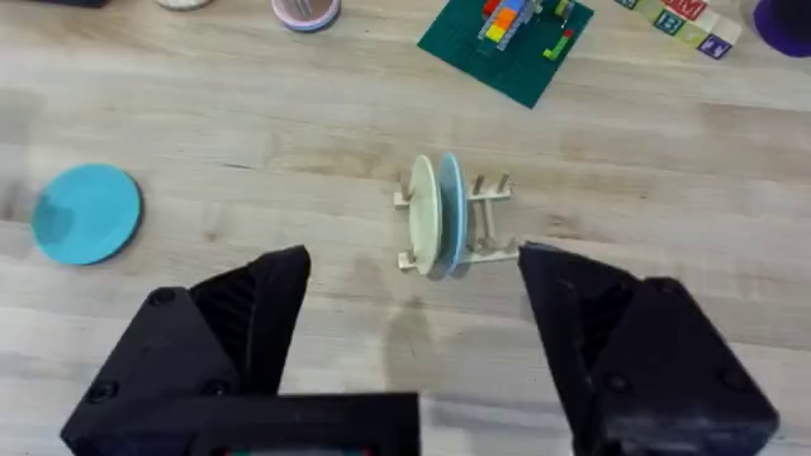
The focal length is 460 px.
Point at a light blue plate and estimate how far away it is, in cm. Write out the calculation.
Pixel: (85, 219)
Endpoints: (34, 232), (140, 196)
Apparent size = √((140 - 34)² + (232 - 196)²) = 112 px
True size ≈ 11.7 cm
Depth = focal length × true size / apparent size = 460 × 11.7 / 112 = 48.1 cm
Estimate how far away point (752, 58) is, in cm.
56.0
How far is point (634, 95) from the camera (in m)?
0.548
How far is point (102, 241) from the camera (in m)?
0.499
